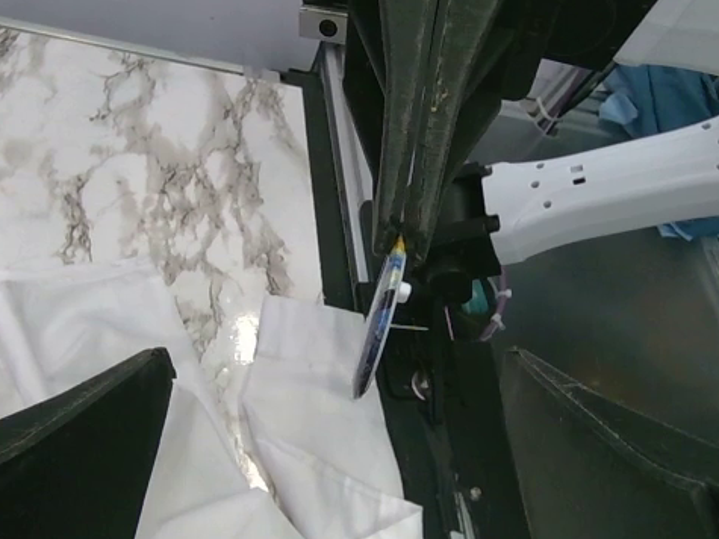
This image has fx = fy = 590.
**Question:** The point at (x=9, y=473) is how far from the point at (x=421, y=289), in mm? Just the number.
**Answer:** 419

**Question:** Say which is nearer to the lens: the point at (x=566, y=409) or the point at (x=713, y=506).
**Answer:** point at (x=713, y=506)

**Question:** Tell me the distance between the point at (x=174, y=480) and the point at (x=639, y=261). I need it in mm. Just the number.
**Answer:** 583

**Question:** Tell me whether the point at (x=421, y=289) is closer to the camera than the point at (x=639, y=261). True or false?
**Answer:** True

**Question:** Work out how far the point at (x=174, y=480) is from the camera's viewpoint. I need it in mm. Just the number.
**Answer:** 382

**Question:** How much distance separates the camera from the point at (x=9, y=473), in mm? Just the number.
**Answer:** 81

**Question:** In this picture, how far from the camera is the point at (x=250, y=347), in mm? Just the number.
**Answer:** 474

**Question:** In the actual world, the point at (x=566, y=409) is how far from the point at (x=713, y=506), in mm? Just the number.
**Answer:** 43

